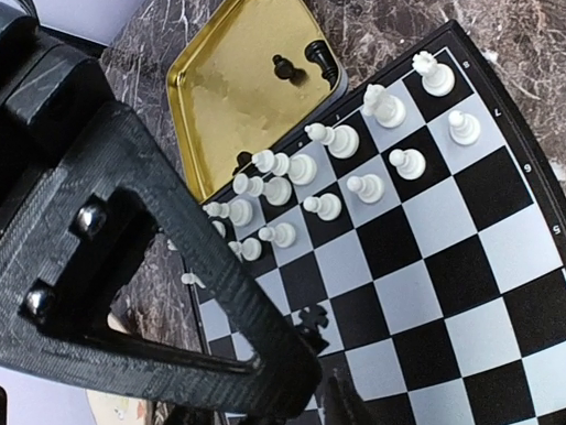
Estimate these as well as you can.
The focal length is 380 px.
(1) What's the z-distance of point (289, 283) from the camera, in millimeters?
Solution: 240mm, roughly.
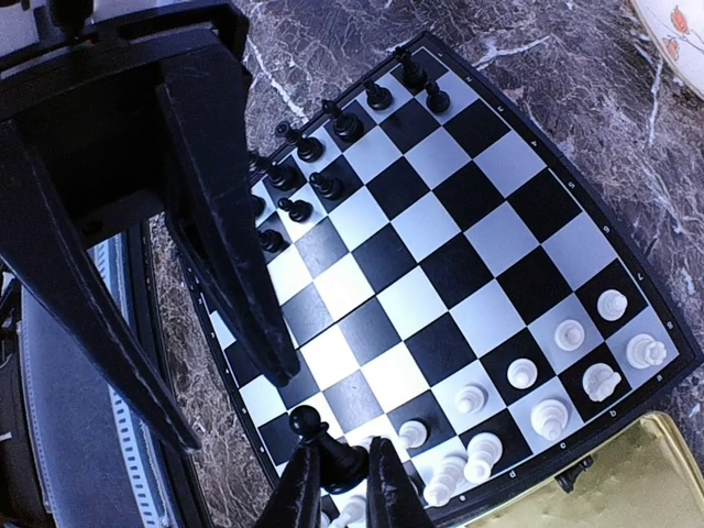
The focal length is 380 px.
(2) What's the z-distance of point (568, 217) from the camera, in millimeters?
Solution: 179mm, roughly.
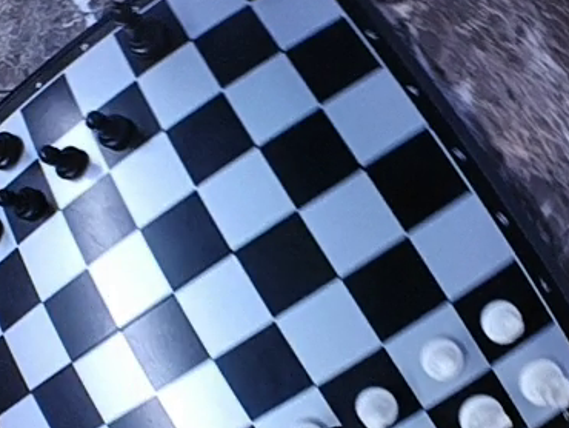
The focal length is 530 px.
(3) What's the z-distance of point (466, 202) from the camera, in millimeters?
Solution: 201mm, roughly.
